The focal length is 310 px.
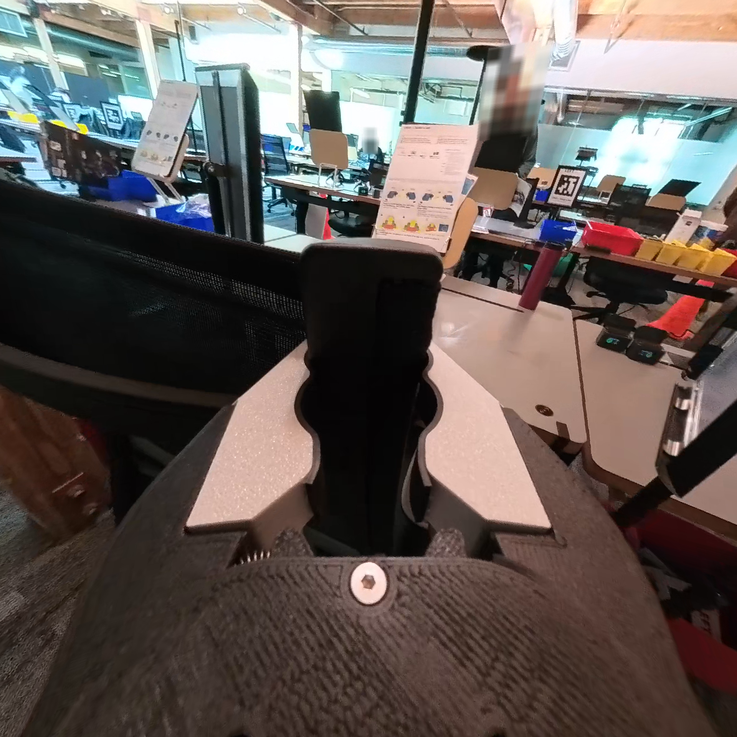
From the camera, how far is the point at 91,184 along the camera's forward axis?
154.9 cm

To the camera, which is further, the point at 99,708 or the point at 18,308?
the point at 18,308

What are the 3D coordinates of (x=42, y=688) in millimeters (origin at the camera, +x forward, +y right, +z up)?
(725, -766, -751)

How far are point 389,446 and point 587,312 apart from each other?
3.24 meters

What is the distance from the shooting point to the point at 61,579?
2.937 feet

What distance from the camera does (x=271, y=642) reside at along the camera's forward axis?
0.142ft

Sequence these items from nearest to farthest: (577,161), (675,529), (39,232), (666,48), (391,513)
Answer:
(391,513) → (39,232) → (675,529) → (577,161) → (666,48)

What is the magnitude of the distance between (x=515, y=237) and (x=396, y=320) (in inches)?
93.71

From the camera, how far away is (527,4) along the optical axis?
3742 millimetres

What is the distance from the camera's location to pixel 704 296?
1.86 metres

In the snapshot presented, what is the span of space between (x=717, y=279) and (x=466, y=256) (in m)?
1.60

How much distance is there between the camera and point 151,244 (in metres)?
0.18

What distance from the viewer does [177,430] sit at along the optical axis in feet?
0.74

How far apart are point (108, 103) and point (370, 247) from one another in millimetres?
6592

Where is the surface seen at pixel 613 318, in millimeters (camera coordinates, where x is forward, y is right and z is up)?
(960, 760, 154)

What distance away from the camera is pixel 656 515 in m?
0.99

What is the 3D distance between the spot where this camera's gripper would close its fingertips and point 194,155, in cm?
417.3

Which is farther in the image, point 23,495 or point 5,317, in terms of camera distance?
point 23,495

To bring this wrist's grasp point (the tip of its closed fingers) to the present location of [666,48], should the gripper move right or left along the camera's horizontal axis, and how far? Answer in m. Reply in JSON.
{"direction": "right", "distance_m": 4.769}

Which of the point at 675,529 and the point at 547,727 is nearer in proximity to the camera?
the point at 547,727

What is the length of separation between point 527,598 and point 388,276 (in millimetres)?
82

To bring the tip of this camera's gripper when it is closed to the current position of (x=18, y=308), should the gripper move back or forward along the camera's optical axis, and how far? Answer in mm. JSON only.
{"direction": "forward", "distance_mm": 84}

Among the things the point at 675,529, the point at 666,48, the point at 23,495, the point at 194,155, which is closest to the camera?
the point at 23,495

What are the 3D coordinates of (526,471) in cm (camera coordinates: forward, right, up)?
(7.2, 3.7, -2.4)

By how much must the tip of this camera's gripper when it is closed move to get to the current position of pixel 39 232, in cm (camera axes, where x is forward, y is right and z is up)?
(4.1, -20.6, 7.1)

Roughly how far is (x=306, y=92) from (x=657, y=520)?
3.01 m

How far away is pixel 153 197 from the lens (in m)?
1.74
